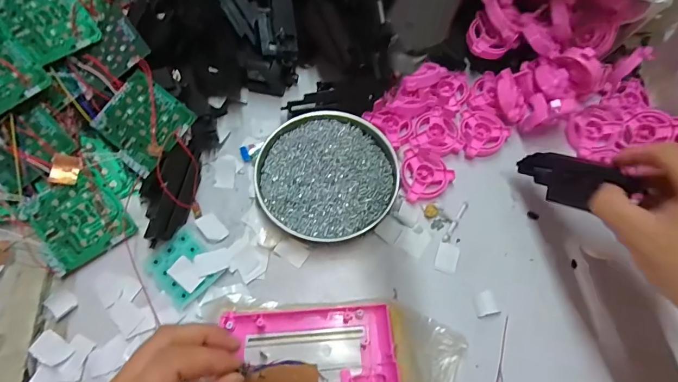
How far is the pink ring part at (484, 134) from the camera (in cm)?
42.0
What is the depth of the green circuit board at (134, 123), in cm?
36.4
